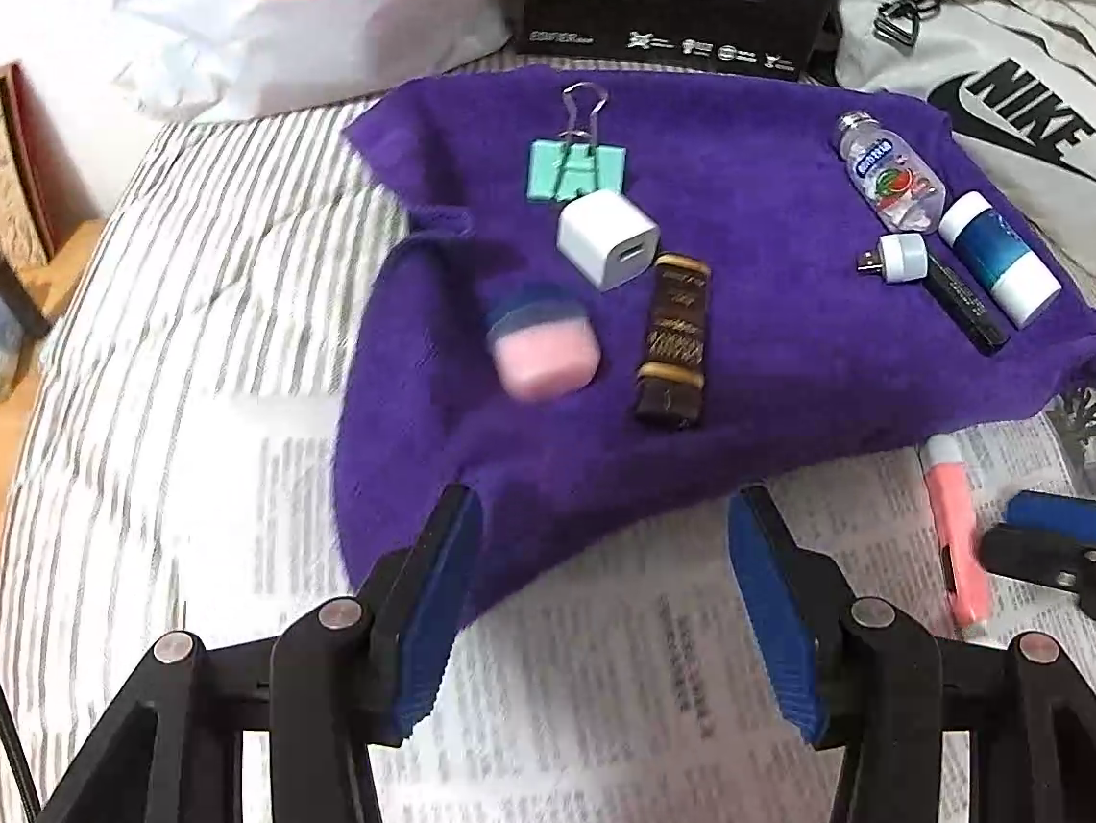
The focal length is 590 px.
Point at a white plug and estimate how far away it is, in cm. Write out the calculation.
Location: (609, 239)
Edge pixels: (572, 202), (643, 273)
Apparent size = √((643 - 572)² + (273 - 202)²) = 100 px
Physical size ≈ 4.0 cm
Depth = focal length · physical size / apparent size = 590 · 4.0 / 100 = 23.6 cm
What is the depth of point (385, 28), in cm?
25.3
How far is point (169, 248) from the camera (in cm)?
21.8
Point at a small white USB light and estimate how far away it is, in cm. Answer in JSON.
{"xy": [898, 256], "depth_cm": 25.2}
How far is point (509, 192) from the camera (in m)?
0.259
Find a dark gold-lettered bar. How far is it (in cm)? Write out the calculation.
Location: (674, 341)
Edge pixels: (644, 339), (705, 343)
Apparent size = √((705 - 644)² + (343 - 339)²) = 61 px
Physical size ≈ 2.3 cm
Depth = focal length · physical size / apparent size = 590 · 2.3 / 61 = 22.2 cm
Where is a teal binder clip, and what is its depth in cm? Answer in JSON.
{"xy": [578, 167], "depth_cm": 25.5}
